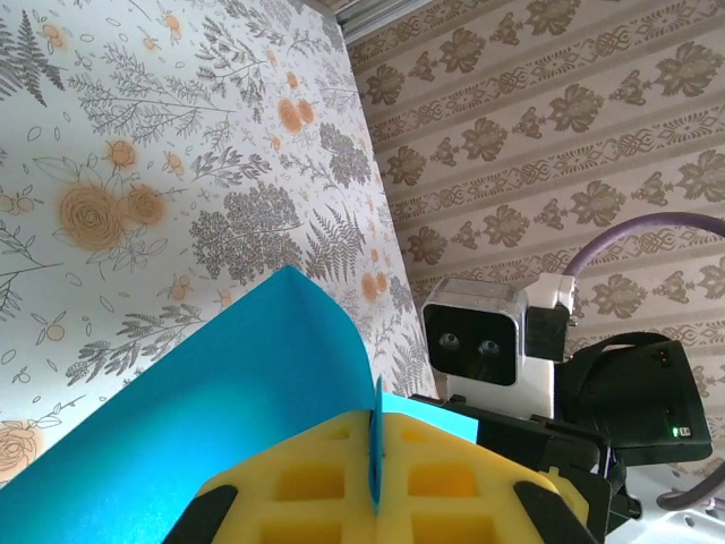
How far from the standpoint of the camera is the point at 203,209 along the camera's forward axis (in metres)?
0.371

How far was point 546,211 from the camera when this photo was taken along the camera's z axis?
26.50 inches

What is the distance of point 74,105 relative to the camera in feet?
0.953

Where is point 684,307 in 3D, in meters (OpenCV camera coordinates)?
(0.445, 0.049, 0.611)

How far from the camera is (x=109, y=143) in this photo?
0.307 m

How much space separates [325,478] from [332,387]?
0.193 ft

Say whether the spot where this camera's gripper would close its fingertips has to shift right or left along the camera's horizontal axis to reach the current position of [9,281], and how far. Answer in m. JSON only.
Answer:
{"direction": "left", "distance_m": 0.198}

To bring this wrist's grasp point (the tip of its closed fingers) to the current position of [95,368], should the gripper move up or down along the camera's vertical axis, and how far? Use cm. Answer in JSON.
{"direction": "down", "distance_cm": 2.5}

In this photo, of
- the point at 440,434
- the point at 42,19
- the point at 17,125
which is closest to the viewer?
the point at 440,434

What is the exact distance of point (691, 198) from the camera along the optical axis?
0.588 meters

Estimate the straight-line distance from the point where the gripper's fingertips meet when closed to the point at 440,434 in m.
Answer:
0.020

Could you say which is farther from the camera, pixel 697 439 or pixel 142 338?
pixel 142 338

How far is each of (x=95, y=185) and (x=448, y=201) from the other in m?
0.550

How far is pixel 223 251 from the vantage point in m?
0.381

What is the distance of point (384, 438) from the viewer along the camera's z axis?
3.03 inches

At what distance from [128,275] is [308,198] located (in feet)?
0.820

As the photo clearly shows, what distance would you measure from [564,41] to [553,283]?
58.3cm

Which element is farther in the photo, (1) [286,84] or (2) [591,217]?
(2) [591,217]

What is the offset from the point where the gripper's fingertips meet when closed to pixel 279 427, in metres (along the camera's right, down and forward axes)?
(-0.026, 0.009, 0.028)

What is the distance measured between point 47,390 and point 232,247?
18.2 cm

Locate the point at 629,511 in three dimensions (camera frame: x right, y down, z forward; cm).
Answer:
(17.0, 15.4, 28.2)

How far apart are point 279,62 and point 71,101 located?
27.8cm

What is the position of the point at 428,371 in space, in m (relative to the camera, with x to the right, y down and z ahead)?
(0.102, 0.160, 0.720)

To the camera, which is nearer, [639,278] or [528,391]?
[528,391]

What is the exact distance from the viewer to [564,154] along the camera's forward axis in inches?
25.53

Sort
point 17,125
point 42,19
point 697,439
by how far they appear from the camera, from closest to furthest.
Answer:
1. point 697,439
2. point 17,125
3. point 42,19

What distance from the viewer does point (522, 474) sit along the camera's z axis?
6.5 cm
